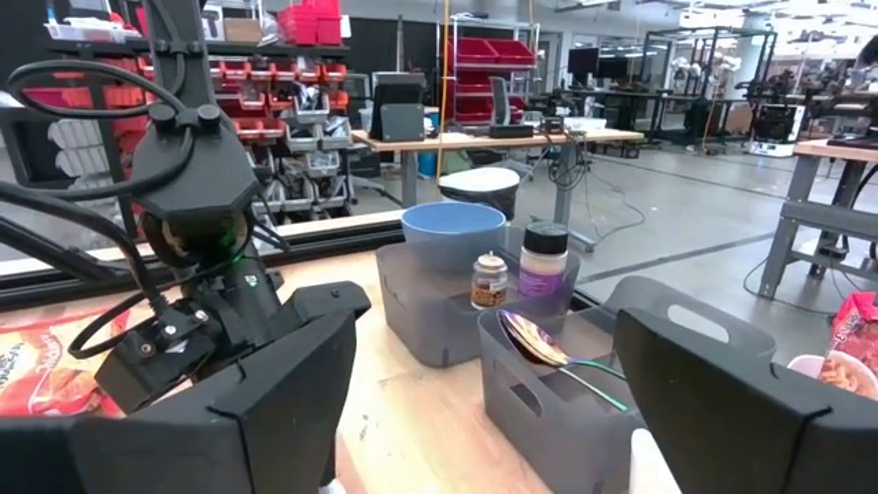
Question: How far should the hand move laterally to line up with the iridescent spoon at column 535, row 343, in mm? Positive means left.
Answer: -66

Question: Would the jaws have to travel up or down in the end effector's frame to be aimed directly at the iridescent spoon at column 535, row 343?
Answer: down

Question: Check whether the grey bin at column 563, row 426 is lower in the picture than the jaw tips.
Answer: yes

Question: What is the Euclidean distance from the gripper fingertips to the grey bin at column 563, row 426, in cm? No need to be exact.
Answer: 20

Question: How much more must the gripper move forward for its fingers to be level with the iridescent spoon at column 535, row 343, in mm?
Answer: 218

